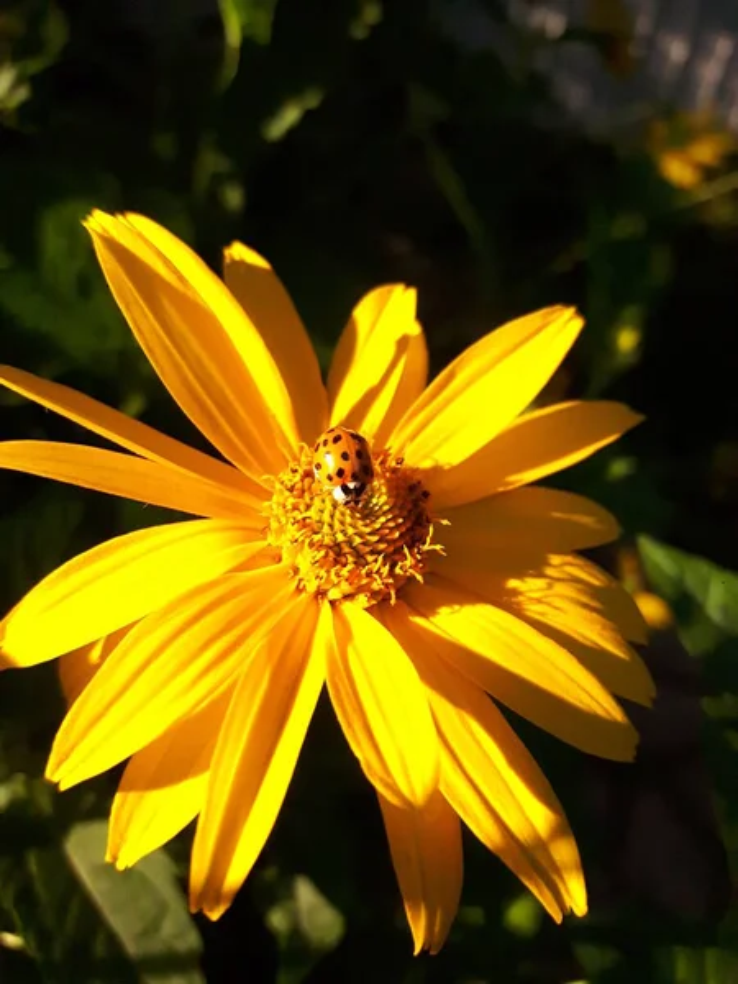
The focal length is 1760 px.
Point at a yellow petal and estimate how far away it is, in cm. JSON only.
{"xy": [256, 753], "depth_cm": 14.6}
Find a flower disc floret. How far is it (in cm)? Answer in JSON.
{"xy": [353, 532], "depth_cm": 16.4}
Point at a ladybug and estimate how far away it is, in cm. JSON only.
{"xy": [343, 463], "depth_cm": 15.7}
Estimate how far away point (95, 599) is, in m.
0.149
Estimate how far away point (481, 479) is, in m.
0.171
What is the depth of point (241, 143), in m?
0.207
